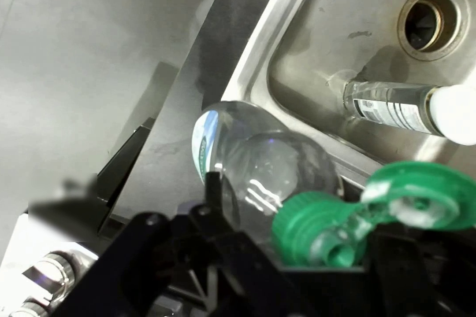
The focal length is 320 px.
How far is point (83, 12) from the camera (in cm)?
116.1
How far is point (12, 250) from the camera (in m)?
0.377
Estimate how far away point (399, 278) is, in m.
0.083
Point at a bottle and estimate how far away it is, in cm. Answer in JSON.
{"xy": [444, 111], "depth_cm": 33.6}
